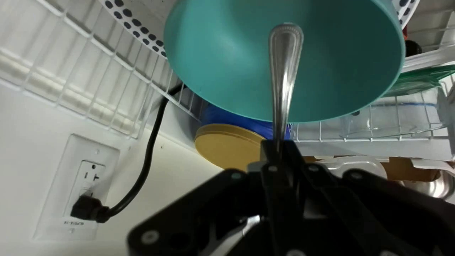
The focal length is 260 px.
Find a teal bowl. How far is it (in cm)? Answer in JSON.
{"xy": [217, 29], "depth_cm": 22.8}
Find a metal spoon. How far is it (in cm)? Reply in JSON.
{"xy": [286, 34], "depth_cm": 14.7}
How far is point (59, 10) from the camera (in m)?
0.288
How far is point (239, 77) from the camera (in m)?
0.266
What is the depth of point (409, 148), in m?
0.477
